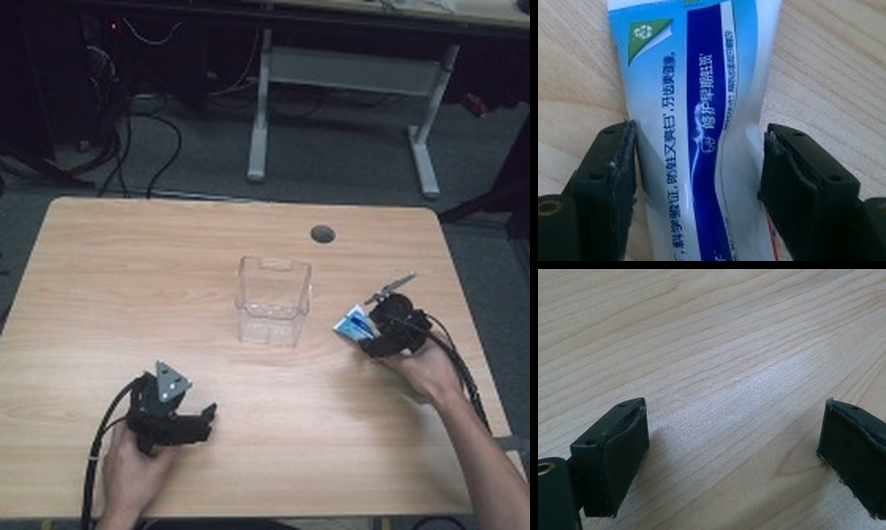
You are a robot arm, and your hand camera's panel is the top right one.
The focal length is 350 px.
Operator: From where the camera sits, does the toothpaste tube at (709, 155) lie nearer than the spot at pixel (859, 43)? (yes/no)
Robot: yes
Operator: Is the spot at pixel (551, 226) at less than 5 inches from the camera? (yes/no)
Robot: yes
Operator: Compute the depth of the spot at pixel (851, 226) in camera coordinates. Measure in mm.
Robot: 73 millimetres
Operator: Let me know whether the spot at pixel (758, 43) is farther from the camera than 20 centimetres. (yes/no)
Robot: no
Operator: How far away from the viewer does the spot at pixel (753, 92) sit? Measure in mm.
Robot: 91 millimetres
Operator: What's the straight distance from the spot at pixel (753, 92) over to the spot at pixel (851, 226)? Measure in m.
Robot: 0.04 metres
